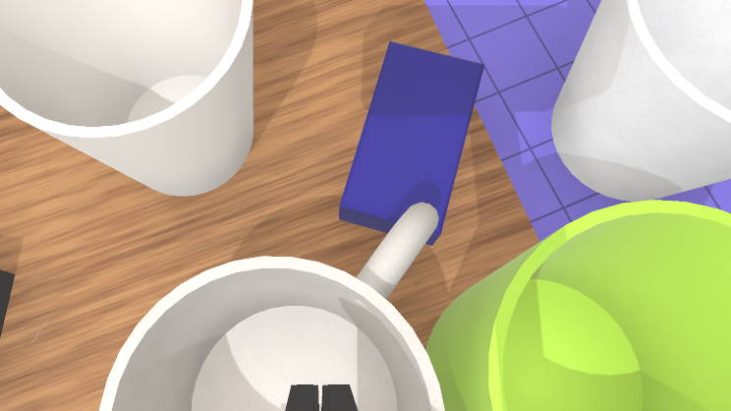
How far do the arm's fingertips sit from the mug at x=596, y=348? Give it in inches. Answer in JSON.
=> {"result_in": 5}
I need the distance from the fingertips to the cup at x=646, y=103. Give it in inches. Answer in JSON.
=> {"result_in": 5}
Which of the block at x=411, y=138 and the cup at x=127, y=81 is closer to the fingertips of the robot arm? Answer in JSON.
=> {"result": "block"}
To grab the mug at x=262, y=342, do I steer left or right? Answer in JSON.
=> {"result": "left"}
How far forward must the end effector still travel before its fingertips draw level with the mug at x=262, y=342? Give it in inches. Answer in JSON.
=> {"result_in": 3}
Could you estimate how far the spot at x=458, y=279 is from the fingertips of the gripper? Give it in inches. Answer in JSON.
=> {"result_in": 5}
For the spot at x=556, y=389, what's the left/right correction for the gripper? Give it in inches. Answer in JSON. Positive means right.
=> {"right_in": 3}
